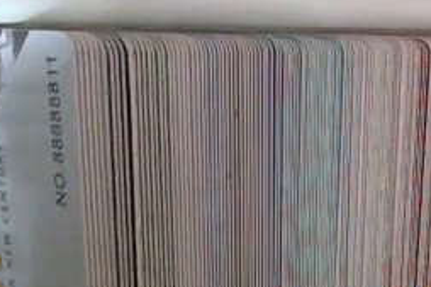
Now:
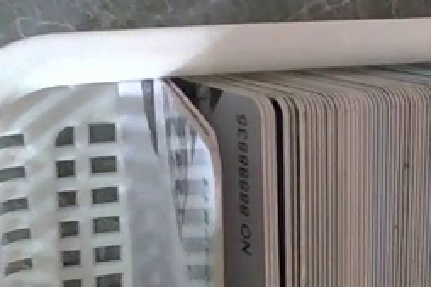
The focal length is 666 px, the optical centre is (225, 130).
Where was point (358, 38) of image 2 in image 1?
out of view
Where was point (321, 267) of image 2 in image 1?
[159, 215]
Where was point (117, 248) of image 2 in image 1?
out of view
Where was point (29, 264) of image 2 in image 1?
out of view
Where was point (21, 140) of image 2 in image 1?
out of view
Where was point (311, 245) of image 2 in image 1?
[148, 192]
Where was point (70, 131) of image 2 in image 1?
out of view
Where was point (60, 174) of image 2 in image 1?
out of view
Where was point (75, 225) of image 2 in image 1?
out of view
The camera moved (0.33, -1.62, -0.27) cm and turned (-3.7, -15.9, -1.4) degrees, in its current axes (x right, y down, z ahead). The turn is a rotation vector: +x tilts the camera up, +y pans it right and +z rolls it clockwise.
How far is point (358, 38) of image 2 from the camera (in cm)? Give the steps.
In image 1: out of view, so can't triangulate
Depth ≈ 12.2 cm
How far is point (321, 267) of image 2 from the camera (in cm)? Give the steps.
In image 1: (159, 215)
Lens distortion: small
Without the rotation = (159, 215) rotated by (3.7, 15.9, 1.4) degrees = (344, 173)
Disparity in y = 173 - 267 = -94 px
Pixels from centre = 173 - 130 = 43 px
Depth = (focal length · move down - pixels from centre · move ahead) / disparity = (666 · (-1.62) - 43 · (-0.27)) / (-94) = (-1078.92 - (-11.61)) / (-94) = -1067.31 / (-94) = 11.4 cm
